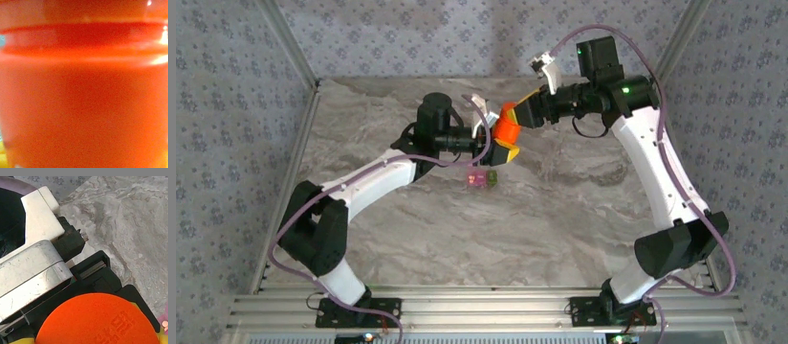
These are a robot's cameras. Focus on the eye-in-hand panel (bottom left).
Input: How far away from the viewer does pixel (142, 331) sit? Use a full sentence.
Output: Pixel (142, 331) appears at a camera distance of 8.3 cm.
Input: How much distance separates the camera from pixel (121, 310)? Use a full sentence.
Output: Measured from the camera, pixel (121, 310) is 8.6 cm away.
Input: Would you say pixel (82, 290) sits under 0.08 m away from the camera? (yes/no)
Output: no
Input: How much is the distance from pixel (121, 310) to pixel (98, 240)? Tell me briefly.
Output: Straight-line distance, pixel (121, 310) to pixel (98, 240): 51.5 cm.
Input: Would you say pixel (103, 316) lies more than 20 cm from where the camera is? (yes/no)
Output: no
